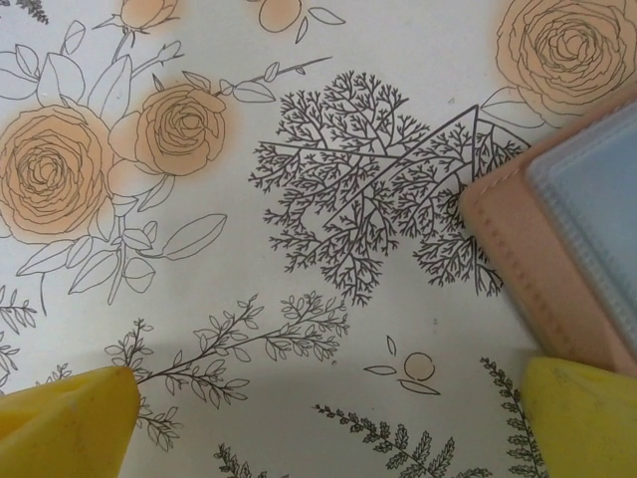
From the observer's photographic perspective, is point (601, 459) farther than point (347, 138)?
No

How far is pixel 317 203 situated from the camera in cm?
10.3

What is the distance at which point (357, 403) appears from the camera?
0.098 meters

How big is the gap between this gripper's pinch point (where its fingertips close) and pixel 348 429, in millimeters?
16

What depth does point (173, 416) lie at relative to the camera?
4.08 inches

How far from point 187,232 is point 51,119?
0.055 metres

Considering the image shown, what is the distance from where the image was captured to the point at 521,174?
0.090 meters

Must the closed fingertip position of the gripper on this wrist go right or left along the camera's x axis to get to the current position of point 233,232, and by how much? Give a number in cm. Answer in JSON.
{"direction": "left", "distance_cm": 2.6}

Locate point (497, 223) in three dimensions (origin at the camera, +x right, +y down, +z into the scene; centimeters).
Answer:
(4.1, -0.4, 9.1)

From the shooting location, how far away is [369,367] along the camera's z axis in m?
0.099

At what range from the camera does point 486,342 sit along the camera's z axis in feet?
0.314

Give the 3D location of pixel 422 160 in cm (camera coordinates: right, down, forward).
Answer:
(2.6, -2.0, 10.0)

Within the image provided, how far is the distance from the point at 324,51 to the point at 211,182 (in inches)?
1.86

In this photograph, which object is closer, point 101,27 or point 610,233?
point 610,233

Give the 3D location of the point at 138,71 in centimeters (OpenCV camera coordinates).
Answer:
(-5.3, -4.8, 11.1)

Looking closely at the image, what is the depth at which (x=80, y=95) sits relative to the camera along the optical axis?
0.112m

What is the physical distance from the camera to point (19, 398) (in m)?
0.075

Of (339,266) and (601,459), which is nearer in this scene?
(601,459)

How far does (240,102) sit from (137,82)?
0.032 m

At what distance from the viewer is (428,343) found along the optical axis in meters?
0.097

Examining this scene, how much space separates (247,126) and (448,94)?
5.4cm

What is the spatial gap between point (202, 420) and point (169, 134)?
79 mm

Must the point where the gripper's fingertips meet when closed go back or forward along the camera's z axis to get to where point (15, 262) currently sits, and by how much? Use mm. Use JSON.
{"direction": "forward", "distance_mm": 18}

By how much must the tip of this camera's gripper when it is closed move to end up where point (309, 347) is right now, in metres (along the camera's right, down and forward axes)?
(-0.005, -0.006, 0.007)

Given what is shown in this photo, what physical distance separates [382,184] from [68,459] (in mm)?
89
